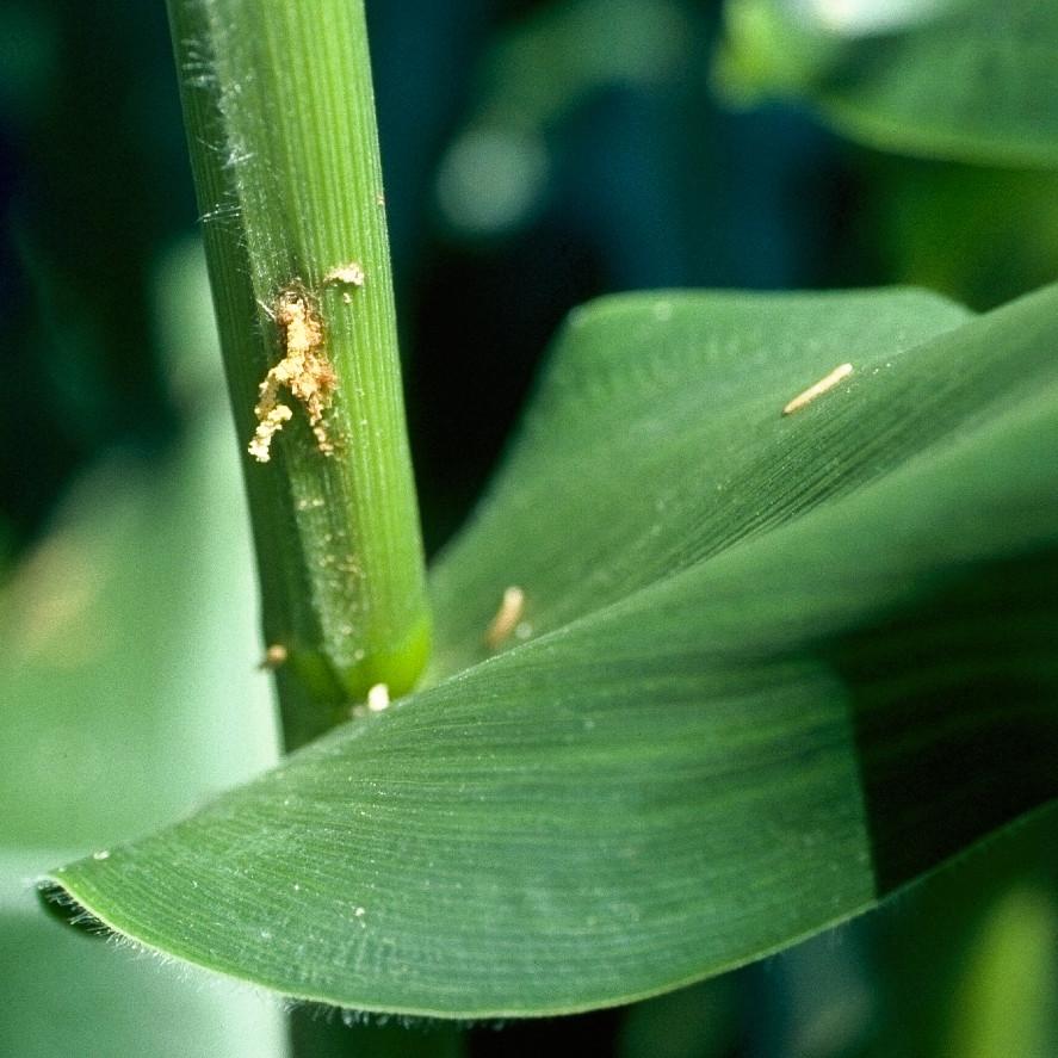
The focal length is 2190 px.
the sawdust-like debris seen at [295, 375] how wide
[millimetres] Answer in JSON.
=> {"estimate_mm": 7}
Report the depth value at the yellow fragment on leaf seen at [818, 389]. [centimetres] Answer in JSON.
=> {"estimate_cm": 25}
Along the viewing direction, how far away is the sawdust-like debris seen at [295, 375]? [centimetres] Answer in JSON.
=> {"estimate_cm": 22}
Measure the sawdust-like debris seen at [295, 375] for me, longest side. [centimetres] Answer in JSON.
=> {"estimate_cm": 2}
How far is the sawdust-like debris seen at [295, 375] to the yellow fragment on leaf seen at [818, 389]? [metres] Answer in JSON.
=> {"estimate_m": 0.06}
